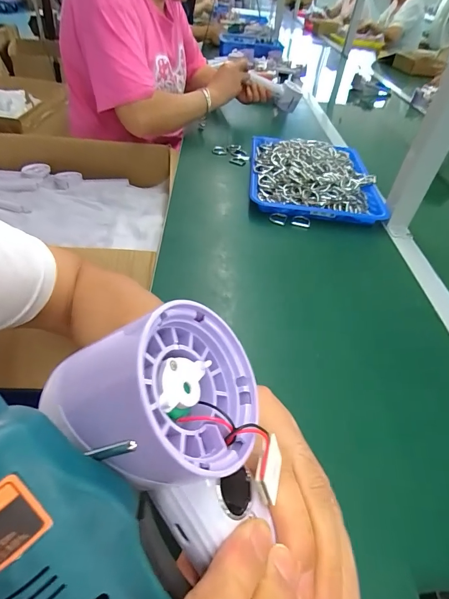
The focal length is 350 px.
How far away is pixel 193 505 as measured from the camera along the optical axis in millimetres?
124

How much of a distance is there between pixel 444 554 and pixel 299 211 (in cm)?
50.2

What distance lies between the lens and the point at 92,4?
75.5 centimetres

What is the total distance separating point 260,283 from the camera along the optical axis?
0.55m

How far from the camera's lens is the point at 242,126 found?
3.860 feet

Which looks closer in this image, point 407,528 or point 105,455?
point 105,455

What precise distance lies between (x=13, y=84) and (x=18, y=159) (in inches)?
53.18

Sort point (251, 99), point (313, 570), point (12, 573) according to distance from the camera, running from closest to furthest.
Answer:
1. point (12, 573)
2. point (313, 570)
3. point (251, 99)

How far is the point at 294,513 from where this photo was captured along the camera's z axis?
0.475 feet

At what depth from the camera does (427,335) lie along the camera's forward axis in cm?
45.8

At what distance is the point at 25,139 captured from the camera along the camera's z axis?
85.4 centimetres

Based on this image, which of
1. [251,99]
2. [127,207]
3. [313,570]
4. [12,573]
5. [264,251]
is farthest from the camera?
[251,99]

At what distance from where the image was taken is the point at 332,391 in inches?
17.55

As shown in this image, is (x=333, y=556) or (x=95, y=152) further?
(x=95, y=152)

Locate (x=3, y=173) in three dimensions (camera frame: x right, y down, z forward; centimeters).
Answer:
(-54.2, -30.8, 85.5)

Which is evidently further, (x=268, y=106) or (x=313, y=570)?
(x=268, y=106)

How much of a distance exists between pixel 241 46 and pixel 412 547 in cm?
187.7

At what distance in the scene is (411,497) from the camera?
0.32 m

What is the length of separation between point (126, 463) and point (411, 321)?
0.46 meters

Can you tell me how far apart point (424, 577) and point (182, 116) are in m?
0.94

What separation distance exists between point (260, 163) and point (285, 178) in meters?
0.08

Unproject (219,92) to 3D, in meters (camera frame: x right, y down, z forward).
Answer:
(-0.014, -0.601, 1.012)

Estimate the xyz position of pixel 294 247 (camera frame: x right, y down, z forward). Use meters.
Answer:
(0.117, -0.088, 0.585)
